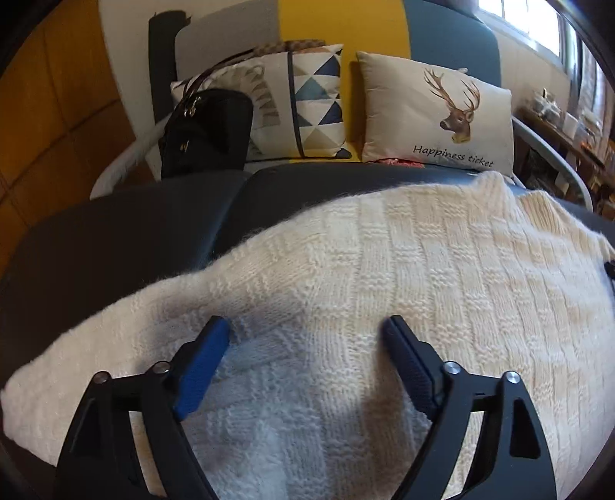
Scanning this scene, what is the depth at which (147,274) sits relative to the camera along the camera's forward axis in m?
0.160

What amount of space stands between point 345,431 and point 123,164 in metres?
0.640

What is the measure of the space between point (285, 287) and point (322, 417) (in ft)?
0.222

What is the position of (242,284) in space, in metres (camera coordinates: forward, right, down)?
(0.128, -0.034, 0.016)

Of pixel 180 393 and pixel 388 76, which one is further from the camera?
pixel 388 76

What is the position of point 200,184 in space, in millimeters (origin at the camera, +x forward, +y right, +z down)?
(232, -111, -78)

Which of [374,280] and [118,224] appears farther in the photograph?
[118,224]

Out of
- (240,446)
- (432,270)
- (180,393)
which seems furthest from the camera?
(432,270)

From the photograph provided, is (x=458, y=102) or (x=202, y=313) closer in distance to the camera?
(x=202, y=313)

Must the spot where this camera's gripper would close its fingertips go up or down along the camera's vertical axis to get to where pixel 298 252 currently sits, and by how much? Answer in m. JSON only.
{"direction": "up", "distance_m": 0.037}

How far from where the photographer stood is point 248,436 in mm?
86

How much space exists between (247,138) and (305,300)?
49.1 centimetres

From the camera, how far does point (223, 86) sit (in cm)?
46.7

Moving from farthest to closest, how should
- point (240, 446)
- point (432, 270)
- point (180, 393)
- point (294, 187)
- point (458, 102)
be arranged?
point (458, 102), point (294, 187), point (432, 270), point (240, 446), point (180, 393)

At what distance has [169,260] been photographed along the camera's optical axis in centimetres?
16.8

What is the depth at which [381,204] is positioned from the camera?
14.8 cm

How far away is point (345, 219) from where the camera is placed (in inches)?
5.59

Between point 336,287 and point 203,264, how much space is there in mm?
103

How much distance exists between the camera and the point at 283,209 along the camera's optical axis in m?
0.191

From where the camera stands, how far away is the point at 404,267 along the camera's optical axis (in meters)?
0.120

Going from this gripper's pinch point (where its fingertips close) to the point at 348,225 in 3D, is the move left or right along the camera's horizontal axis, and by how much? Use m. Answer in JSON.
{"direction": "right", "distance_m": 0.027}

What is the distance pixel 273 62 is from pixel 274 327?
59.5 cm

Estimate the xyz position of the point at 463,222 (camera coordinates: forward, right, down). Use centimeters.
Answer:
(13.3, 11.0, -2.4)

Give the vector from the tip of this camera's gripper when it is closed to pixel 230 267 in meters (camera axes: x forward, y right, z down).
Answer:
(0.008, -0.044, -0.028)

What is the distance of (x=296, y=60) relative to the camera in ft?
1.366

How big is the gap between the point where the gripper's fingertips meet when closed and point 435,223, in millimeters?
103

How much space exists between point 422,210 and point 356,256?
60 mm
